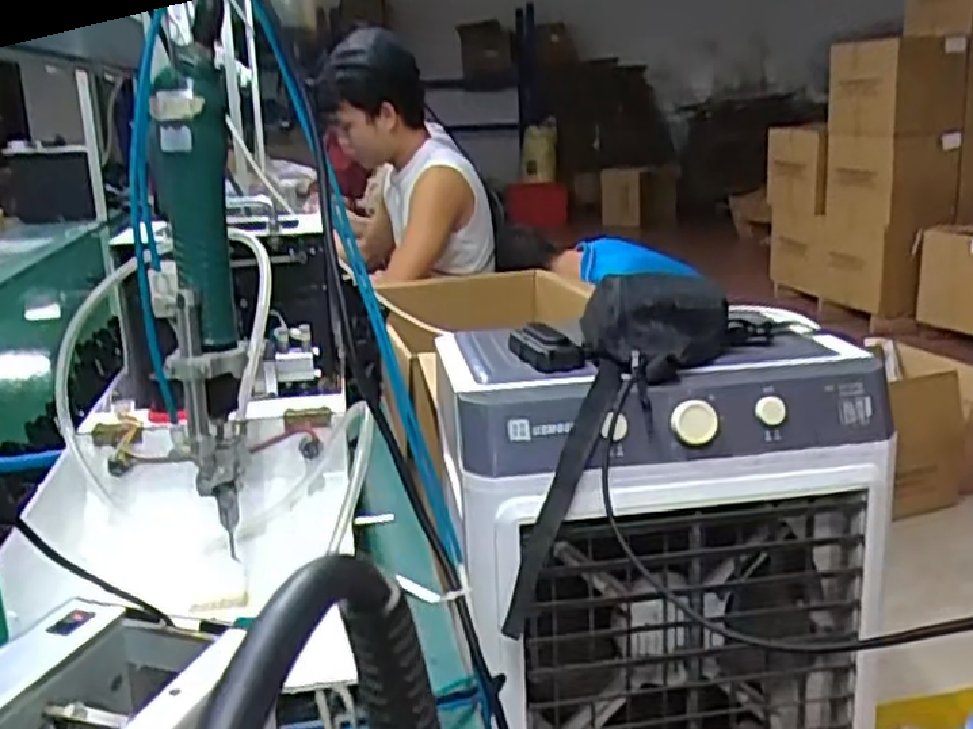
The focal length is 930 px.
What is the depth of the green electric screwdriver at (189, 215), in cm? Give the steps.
Edge pixels: (191, 43), (209, 349)
Physical size parallel to the image plane ≈ 18.7 cm
Size in the image = √((209 − 191)² + (349 − 43)²) = 307 px
Distance from the camera = focal length × physical size / size in the image = 930 × 18.7 / 307 = 56.6 cm
